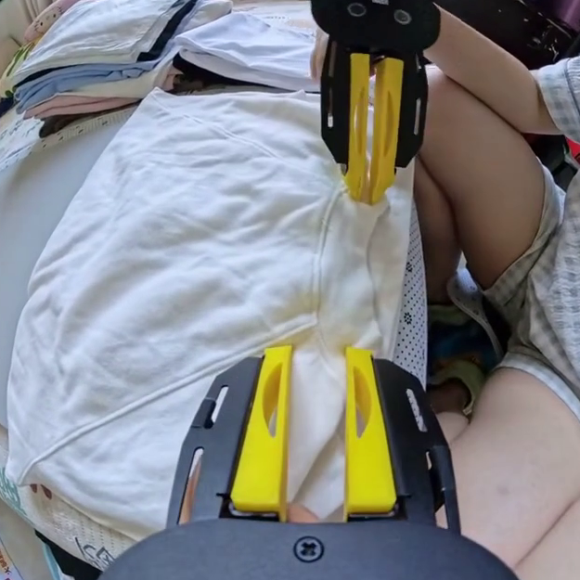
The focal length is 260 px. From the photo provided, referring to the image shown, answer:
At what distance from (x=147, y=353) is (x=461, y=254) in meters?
0.71

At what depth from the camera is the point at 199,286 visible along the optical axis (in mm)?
274

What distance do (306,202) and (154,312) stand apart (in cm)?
21.5

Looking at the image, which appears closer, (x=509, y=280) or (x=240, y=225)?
(x=240, y=225)

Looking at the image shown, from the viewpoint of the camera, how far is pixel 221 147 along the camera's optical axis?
1.175ft

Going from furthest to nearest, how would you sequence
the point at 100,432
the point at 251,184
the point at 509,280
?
the point at 509,280, the point at 251,184, the point at 100,432

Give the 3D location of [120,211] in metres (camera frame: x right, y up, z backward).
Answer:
(-0.237, 0.119, -0.321)

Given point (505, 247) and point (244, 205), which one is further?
point (505, 247)

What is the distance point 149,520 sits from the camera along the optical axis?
184 millimetres

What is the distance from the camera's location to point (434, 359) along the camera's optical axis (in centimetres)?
68.4

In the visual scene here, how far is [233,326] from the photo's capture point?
0.26 metres

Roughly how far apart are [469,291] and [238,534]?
0.72 metres

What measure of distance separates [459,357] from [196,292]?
27.59 inches

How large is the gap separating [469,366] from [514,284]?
30.1 centimetres

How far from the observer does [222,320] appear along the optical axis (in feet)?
0.85

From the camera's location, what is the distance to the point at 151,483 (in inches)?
7.88

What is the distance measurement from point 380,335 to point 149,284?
257 mm

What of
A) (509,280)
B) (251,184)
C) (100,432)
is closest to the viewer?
(100,432)

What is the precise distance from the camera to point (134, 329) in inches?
10.16

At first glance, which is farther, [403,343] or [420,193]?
[420,193]

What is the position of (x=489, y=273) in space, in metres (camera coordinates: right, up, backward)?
(0.405, 0.053, -0.440)

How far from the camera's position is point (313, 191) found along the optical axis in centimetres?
32.0

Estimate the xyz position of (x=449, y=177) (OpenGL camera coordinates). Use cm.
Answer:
(26.9, 20.9, -38.6)
